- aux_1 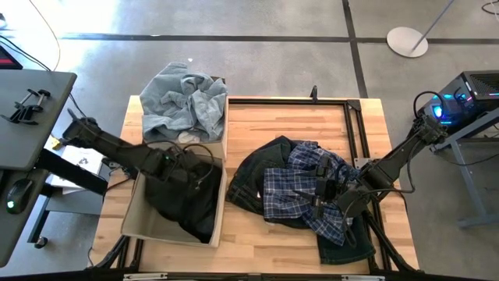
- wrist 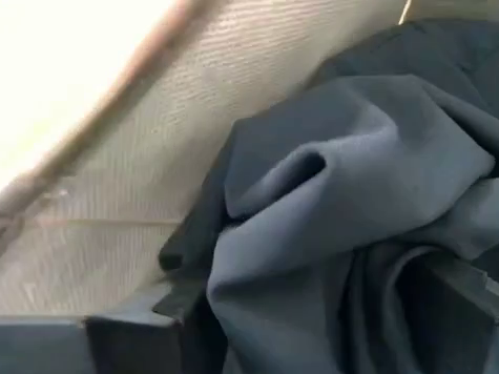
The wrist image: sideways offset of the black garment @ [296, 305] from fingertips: 0.8 cm left
